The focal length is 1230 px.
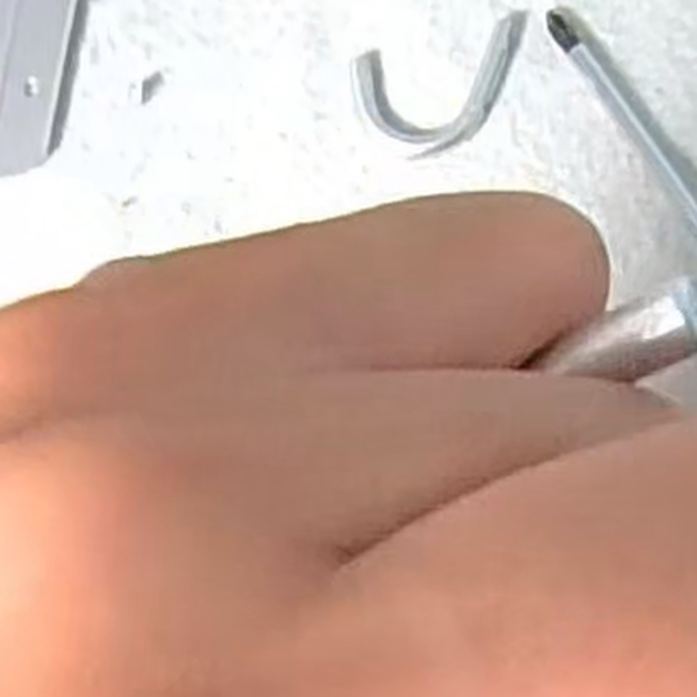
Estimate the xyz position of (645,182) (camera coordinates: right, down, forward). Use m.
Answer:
(0.080, -0.044, 0.336)

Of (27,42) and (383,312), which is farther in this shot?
(27,42)

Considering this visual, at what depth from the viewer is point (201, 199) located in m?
0.348

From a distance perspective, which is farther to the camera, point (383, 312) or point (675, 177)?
point (675, 177)

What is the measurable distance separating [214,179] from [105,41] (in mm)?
51

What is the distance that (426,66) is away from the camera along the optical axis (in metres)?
0.349

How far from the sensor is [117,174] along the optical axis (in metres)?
0.351

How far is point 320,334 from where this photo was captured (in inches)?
3.75

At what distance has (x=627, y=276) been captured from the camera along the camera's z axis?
33.4cm

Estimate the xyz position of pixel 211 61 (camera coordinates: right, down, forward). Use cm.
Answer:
(-3.8, -7.9, 35.8)

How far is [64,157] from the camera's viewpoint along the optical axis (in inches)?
13.87

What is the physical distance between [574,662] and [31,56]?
1.065 ft

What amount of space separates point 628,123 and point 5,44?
0.571ft

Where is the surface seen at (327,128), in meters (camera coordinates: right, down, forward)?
(-0.005, -0.060, 0.351)

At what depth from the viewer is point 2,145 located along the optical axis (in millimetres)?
354

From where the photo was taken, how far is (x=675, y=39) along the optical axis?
343 millimetres

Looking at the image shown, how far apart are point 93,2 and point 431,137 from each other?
0.339ft

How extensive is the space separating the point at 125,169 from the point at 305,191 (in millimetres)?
50

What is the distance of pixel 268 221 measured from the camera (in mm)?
346
